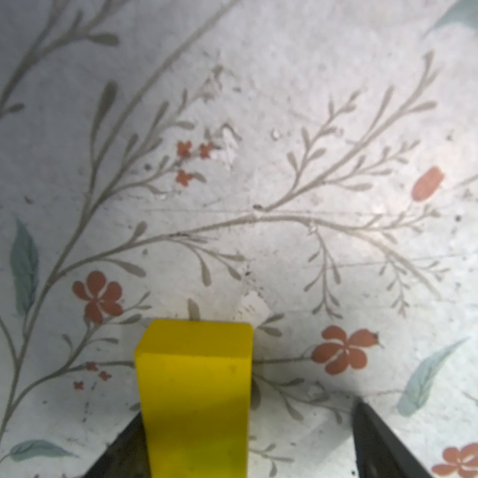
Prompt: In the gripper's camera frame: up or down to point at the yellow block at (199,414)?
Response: up

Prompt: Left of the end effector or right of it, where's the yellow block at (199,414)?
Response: left

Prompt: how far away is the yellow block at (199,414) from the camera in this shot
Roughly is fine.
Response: 8 centimeters

